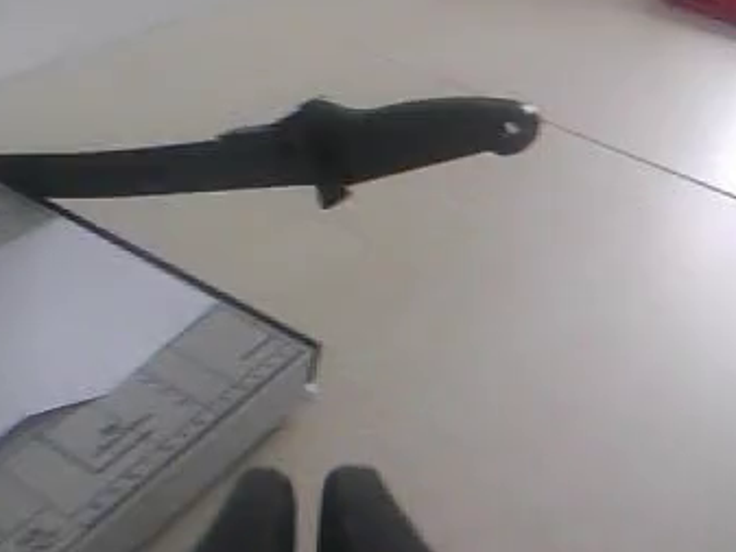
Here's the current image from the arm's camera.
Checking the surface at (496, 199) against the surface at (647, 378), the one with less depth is the surface at (647, 378).
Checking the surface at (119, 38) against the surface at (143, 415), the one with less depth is the surface at (143, 415).
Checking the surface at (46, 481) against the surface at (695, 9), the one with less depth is the surface at (46, 481).
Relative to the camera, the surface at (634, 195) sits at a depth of 74.4 centimetres.
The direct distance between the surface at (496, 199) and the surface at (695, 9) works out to 50.2 centimetres.
